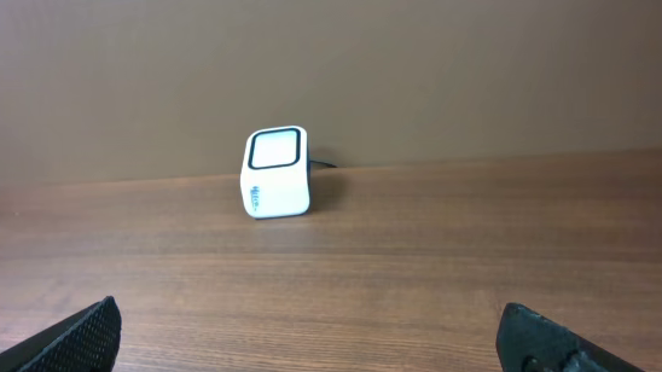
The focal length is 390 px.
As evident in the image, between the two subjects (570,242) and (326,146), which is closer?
(570,242)

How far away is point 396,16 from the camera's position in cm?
52.5

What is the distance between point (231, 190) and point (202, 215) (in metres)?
0.078

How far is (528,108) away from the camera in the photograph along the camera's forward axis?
55.9 cm

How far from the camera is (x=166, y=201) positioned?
620mm

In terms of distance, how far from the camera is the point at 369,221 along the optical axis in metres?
0.486

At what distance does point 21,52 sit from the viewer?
0.628 m

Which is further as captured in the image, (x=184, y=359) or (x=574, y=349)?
(x=184, y=359)

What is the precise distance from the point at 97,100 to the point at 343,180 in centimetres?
45.0

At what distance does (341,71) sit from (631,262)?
1.323 ft

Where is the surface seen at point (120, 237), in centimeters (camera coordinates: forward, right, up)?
(53.2, -29.5, -7.2)

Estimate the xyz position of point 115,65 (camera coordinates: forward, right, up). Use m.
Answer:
(0.616, -0.353, 0.197)

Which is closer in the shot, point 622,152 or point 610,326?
point 610,326

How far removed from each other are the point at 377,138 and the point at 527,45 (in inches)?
9.23

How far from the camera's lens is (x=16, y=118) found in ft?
2.275

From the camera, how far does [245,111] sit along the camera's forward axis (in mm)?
623

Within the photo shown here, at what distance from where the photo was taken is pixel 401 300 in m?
0.360

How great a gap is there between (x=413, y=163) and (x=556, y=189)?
19.6 centimetres

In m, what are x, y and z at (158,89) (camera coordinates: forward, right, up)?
(0.626, -0.283, 0.158)

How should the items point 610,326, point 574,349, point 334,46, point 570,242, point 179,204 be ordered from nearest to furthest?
point 574,349 < point 610,326 < point 570,242 < point 334,46 < point 179,204

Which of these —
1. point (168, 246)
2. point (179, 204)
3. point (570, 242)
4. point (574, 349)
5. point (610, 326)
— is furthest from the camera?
point (179, 204)

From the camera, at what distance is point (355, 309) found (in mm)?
356

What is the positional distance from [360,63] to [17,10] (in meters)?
0.560
